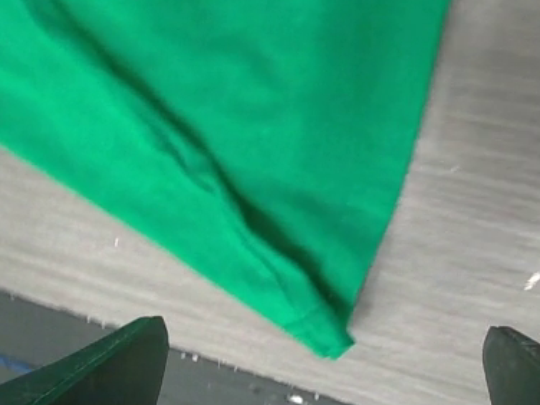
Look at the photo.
Work out how far left or right the green cloth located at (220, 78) is from the claw.
(a) right by 40 millimetres (b) left by 40 millimetres
b
Report the distance the green cloth lies ahead of the fingertips along the gripper's heading.
(a) 185 millimetres (b) 61 millimetres (c) 106 millimetres
c
